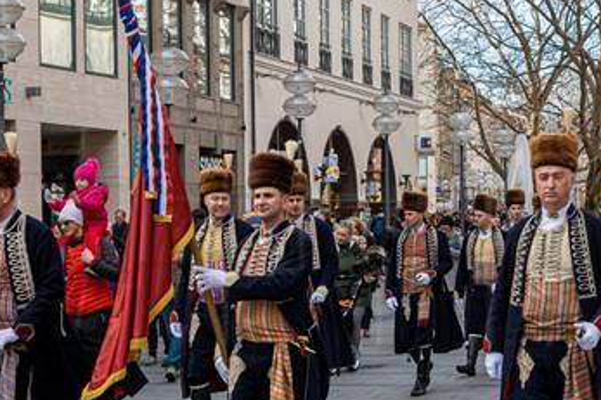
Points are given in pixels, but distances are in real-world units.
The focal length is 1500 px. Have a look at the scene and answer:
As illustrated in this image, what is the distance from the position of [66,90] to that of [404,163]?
2212cm

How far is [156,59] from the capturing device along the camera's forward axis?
69.8ft

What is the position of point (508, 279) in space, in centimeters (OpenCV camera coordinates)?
(102, 39, 727)

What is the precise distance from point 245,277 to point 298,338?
1.40 ft

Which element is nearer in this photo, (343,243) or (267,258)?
(267,258)

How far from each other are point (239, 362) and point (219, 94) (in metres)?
27.4

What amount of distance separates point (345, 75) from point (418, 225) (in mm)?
28161

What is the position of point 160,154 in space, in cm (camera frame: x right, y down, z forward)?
(-75, -24, 803)

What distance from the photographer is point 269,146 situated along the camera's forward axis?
3702 cm

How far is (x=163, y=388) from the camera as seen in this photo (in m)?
15.0

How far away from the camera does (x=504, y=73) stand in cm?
4521

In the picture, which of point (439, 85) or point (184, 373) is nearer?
point (184, 373)

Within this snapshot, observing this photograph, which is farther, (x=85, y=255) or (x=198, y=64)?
(x=198, y=64)

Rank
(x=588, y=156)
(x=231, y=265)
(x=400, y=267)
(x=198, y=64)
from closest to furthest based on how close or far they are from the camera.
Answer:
1. (x=231, y=265)
2. (x=400, y=267)
3. (x=198, y=64)
4. (x=588, y=156)

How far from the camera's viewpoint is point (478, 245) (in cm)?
1576

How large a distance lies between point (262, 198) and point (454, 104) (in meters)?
38.6

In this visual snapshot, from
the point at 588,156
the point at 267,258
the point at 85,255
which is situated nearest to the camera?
the point at 267,258

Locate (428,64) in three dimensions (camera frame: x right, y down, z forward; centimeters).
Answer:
(426, -449, 4969)

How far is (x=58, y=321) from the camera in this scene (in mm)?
7957

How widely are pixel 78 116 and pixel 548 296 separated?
21.8 metres

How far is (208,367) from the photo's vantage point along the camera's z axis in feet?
34.1

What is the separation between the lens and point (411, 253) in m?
15.1

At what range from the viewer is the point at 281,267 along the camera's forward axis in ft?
24.6
